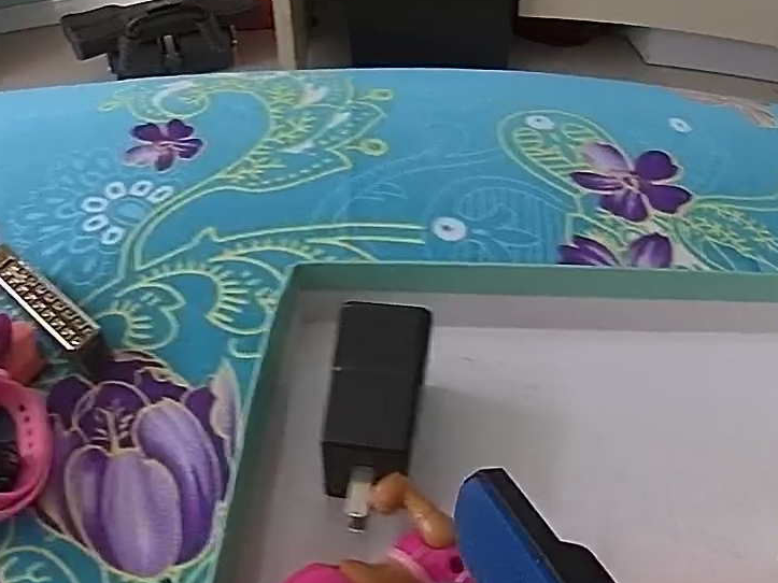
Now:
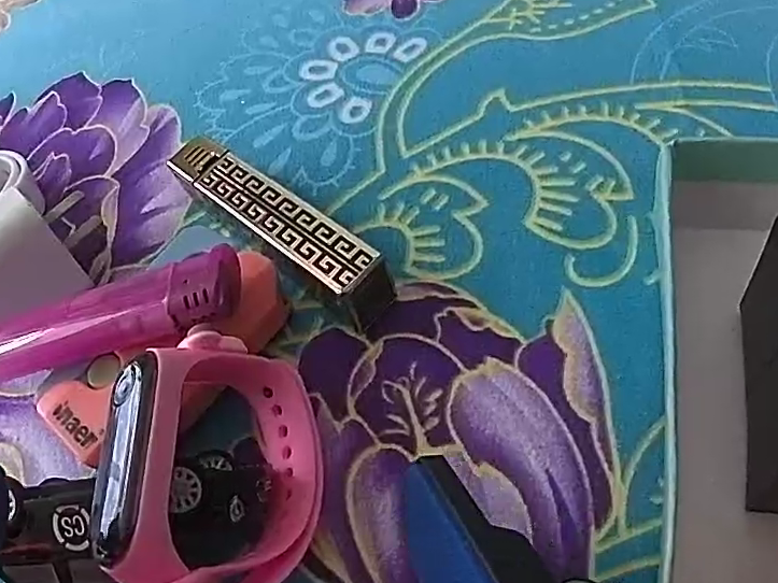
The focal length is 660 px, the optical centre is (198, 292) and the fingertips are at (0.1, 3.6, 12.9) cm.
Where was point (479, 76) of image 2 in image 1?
[202, 216]
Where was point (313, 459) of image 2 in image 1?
[46, 449]
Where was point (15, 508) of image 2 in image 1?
out of view
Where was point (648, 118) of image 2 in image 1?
[313, 249]
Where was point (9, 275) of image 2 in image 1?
out of view
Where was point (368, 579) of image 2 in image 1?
[73, 523]
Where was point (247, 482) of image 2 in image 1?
[1, 453]
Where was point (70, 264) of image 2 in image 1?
out of view
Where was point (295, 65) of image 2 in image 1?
[80, 199]
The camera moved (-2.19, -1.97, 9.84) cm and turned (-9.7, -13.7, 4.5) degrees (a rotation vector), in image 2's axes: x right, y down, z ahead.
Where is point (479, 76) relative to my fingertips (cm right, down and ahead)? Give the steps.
In image 1: (202, 216)
Lens distortion: too large to triangulate
Depth by eye ≈ 19.1 cm
Right of the camera ≈ 9.1 cm
Down from the camera ≈ -7.0 cm
Offset = (right, down, depth) − fingertips = (9.1, -7.0, 19.1) − (0.1, 3.6, 12.9) = (9.0, -10.6, 6.2) cm
Would the fingertips close on that exact spot? no
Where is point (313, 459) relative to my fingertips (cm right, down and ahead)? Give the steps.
In image 1: (46, 449)
Lens distortion: small
With the camera's turn undone = (46, 449) rotated by (9.7, 13.7, -4.5) degrees = (216, 337)
Disparity in y = 337 − 459 = -122 px
Pixels from centre = 337 − 292 = 45 px
Depth = (focal length × move down − pixels from centre × move ahead) / disparity = (660 × (-1.97) − 45 × 9.84) / (-122) = (-1300.2 − 442.8) / (-122) = -1743 / (-122) = 14.3 cm
Right of the camera = (x − centre x) × depth / focal length = (313 − 198) × 14.3 / 660 = 2.5 cm
Down from the camera = (y − centre y) × depth / focal length = (459 − 292) × 14.3 / 660 = 3.6 cm
Offset = (right, down, depth) − fingertips = (2.5, 3.6, 14.3) − (0.1, 3.6, 12.9) = (2.4, 0.0, 1.4) cm
Would the fingertips close on that exact spot? maybe
